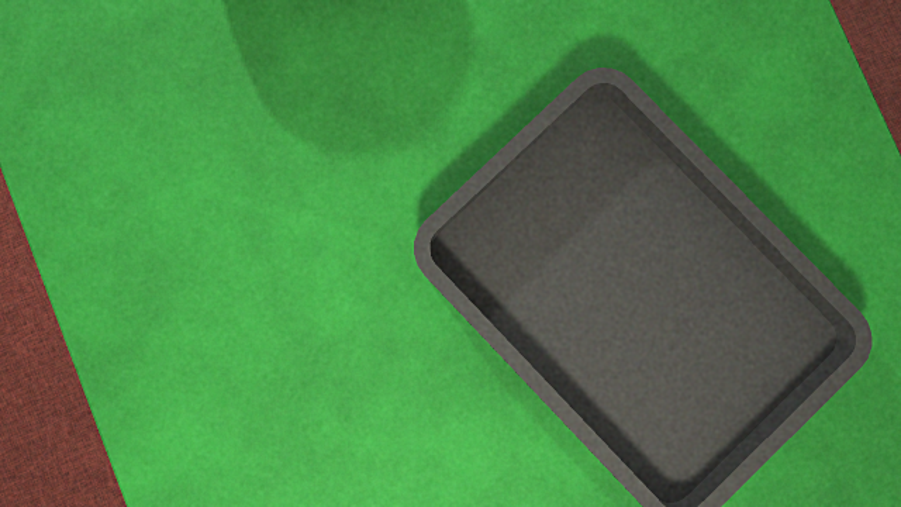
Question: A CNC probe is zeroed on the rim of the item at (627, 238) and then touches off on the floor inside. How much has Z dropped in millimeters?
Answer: 22

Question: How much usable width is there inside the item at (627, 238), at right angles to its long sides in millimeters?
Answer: 144

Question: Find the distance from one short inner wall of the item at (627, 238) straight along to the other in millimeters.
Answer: 207

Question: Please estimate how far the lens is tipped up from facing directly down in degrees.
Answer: 4

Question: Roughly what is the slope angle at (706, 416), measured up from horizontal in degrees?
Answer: 0

